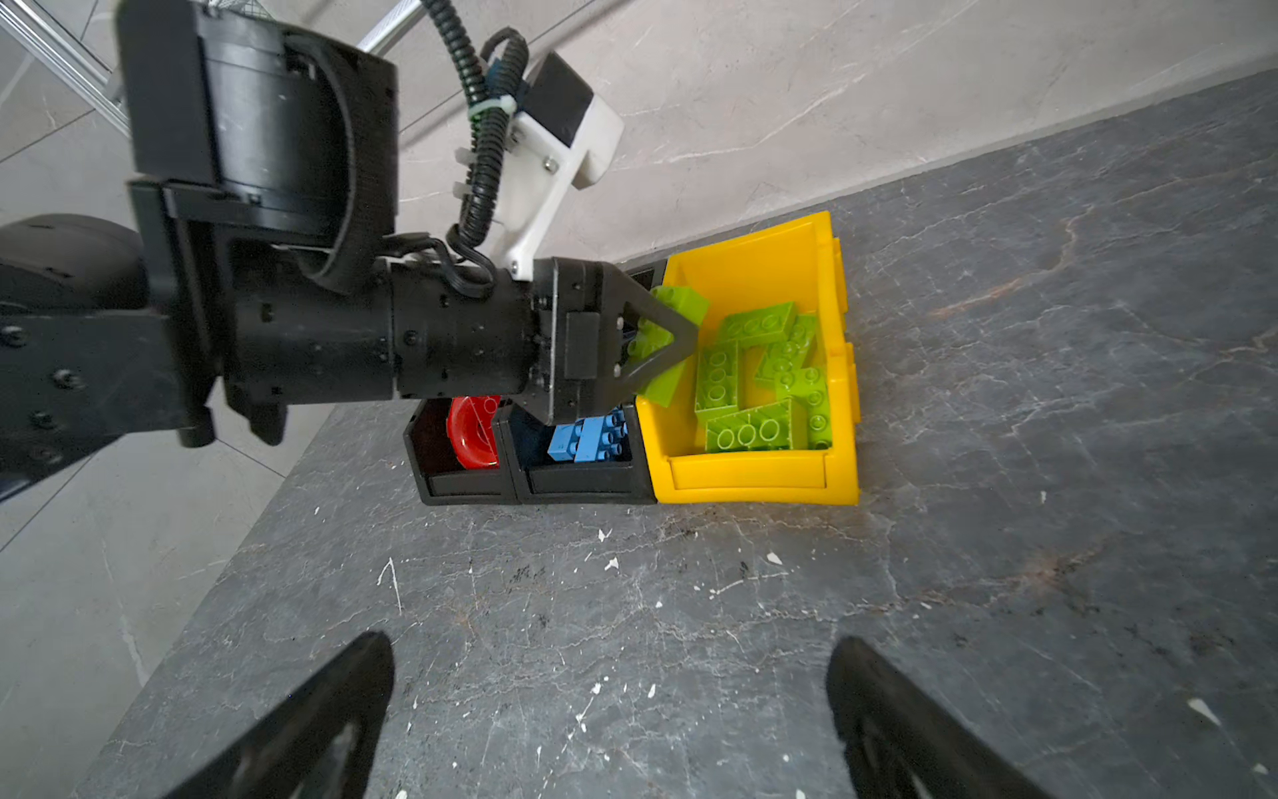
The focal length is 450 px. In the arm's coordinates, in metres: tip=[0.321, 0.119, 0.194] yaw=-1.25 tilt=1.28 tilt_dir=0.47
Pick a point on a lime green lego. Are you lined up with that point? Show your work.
Lime green lego: pixel (663, 337)
Going straight down, the gripper lands at: (782, 772)
Gap right in the image ≈ 0.004 m
Gap up in the image ≈ 0.168 m
Image right, in the arm's axes = (cos(yaw), sin(yaw)) = (cos(-1.25), sin(-1.25)) = (0.315, -0.949)
Image up, in the arm's axes = (-sin(yaw), cos(yaw)) = (0.949, 0.315)
Move = gap right × image right + gap up × image up = 0.004 × (0.315, -0.949) + 0.168 × (0.949, 0.315) = (0.161, 0.049) m
Target = tip + move = (0.321, 0.119) + (0.161, 0.049) = (0.482, 0.168) m
Distance to move = √(0.161² + 0.049²) = 0.168 m
Lined up (within 0.02 m)? 0.168 ≥ 0.02, so no
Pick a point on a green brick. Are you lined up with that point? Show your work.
Green brick: pixel (752, 328)
Going straight down, the gripper lands at: (782, 772)
Gap right in the image ≈ 0.053 m, after correcting for the viewing angle (in raw pixels, the point is left of the landing spot)
Gap up in the image ≈ 0.257 m
Image right, in the arm's axes = (cos(yaw), sin(yaw)) = (cos(-1.25), sin(-1.25)) = (0.315, -0.949)
Image up, in the arm's axes = (-sin(yaw), cos(yaw)) = (0.949, 0.315)
Move = gap right × image right + gap up × image up = 0.053 × (0.315, -0.949) + 0.257 × (0.949, 0.315) = (0.261, 0.031) m
Target = tip + move = (0.321, 0.119) + (0.261, 0.031) = (0.582, 0.150) m
Distance to move = √(0.261² + 0.031²) = 0.263 m
Lined up (within 0.02 m)? 0.263 ≥ 0.02, so no
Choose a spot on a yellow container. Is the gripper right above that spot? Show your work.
Yellow container: pixel (779, 264)
Going straight down, the gripper lands at: (782, 772)
Gap right in the image ≈ 0.084 m
Gap up in the image ≈ 0.272 m
Image right, in the arm's axes = (cos(yaw), sin(yaw)) = (cos(-1.25), sin(-1.25)) = (0.315, -0.949)
Image up, in the arm's axes = (-sin(yaw), cos(yaw)) = (0.949, 0.315)
Move = gap right × image right + gap up × image up = 0.084 × (0.315, -0.949) + 0.272 × (0.949, 0.315) = (0.285, 0.006) m
Target = tip + move = (0.321, 0.119) + (0.285, 0.006) = (0.606, 0.125) m
Distance to move = √(0.285² + 0.006²) = 0.285 m
Lined up (within 0.02 m)? 0.285 ≥ 0.02, so no
